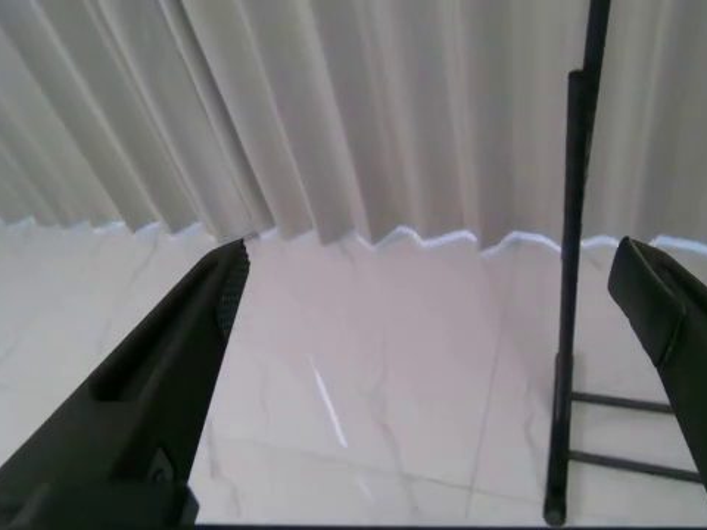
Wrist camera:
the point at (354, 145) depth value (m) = 1.4
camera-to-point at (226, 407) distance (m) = 1.2
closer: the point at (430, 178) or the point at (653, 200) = point at (653, 200)
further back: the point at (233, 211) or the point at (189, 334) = point at (233, 211)
